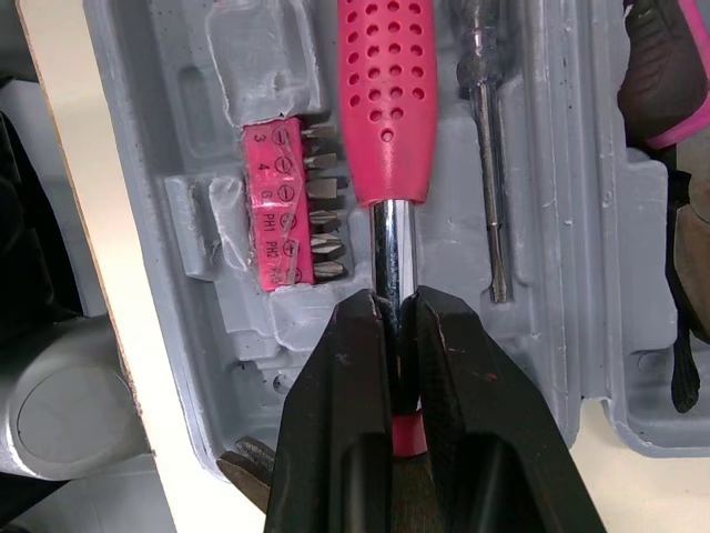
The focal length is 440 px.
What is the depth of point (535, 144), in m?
0.112
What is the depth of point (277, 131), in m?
0.119
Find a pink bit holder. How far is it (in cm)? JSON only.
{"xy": [282, 228], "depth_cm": 12.4}
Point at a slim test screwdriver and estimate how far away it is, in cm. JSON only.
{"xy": [488, 143], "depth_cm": 11.7}
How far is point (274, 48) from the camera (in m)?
0.116
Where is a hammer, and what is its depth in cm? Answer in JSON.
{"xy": [382, 100], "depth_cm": 9.2}
